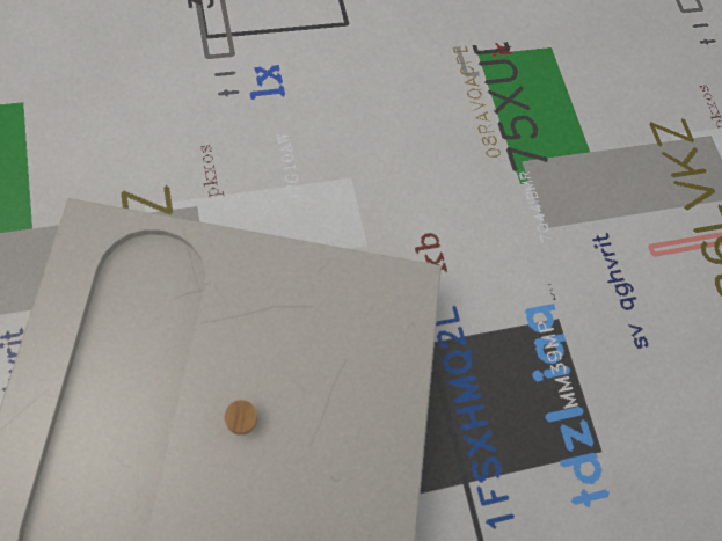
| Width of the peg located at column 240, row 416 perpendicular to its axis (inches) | 0.3 |
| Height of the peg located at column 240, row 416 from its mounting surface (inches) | 0.3 |
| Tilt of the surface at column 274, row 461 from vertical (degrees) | 90 |
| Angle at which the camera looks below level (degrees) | 68 |
